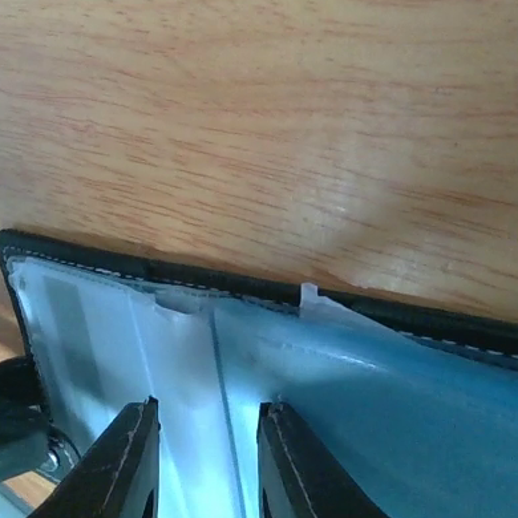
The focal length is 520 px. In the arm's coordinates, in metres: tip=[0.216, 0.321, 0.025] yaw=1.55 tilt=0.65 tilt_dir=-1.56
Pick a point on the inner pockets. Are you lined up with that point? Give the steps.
Inner pockets: pixel (181, 355)
Where the gripper would land if lowered straight down: (232, 405)
Offset right in the image ≈ -0.012 m
Offset up in the image ≈ 0.008 m
Image right, in the arm's axes = (cos(yaw), sin(yaw)) = (cos(1.55), sin(1.55)) = (0.021, 1.000)
Image up, in the arm's axes = (-sin(yaw), cos(yaw)) = (-1.000, 0.021)
Move = offset right * image right + offset up * image up = -0.012 * (0.021, 1.000) + 0.008 * (-1.000, 0.021) = (-0.008, -0.012) m
New position = tip + move = (0.216, 0.321) + (-0.008, -0.012) = (0.208, 0.309) m
Length of the move = sqrt((-0.008)^2 + (-0.012)^2) = 0.014 m
Lined up (within 0.02 m)? 0.014 < 0.02, so yes
